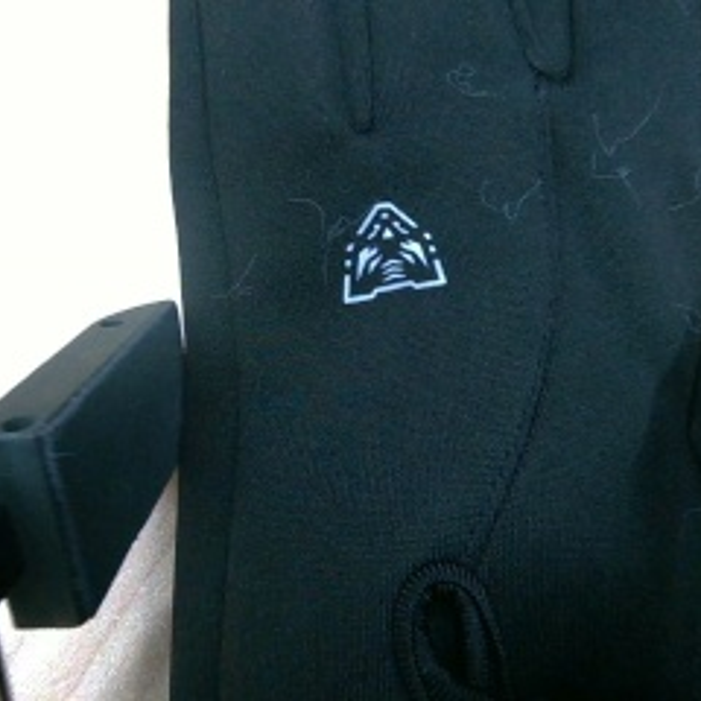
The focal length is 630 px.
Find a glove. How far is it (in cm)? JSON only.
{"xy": [436, 132], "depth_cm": 10.6}
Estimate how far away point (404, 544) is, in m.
0.088
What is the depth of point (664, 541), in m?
0.094
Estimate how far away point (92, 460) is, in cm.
7.1
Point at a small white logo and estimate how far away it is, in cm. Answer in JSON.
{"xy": [392, 255], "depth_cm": 10.1}
